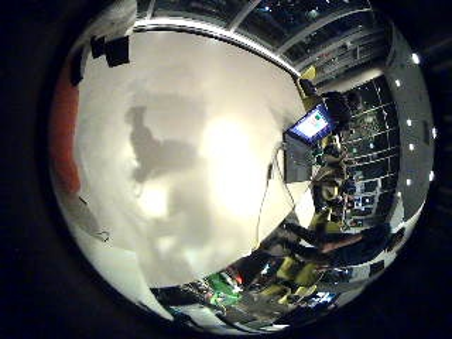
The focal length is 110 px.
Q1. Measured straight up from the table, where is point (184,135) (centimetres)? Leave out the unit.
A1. 0.0

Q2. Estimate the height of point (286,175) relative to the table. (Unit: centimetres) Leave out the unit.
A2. 1.5

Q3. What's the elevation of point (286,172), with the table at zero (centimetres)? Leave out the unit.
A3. 1.5

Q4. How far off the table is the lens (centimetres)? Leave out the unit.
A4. 28.3

